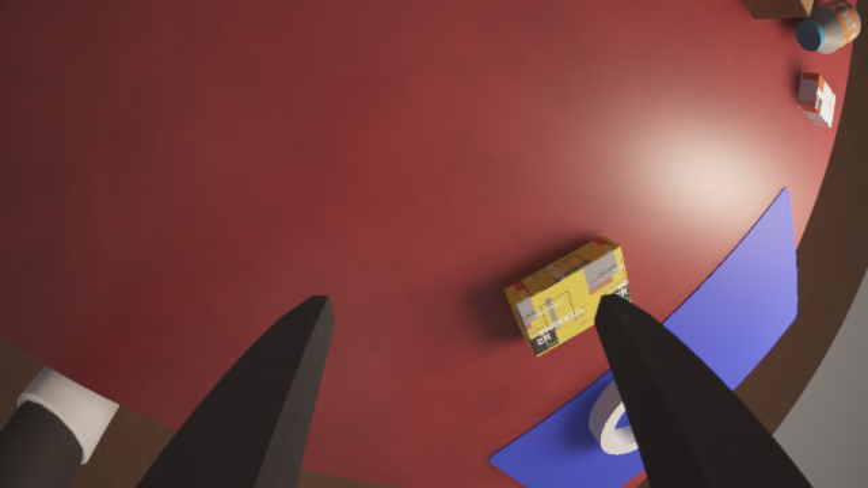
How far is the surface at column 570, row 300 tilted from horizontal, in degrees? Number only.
0
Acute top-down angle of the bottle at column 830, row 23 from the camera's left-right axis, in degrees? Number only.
26
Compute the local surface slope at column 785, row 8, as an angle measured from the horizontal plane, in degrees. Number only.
90
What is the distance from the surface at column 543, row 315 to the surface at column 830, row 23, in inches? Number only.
15.6
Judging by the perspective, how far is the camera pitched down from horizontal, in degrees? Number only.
68
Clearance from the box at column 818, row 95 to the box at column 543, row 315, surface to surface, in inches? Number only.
11.1
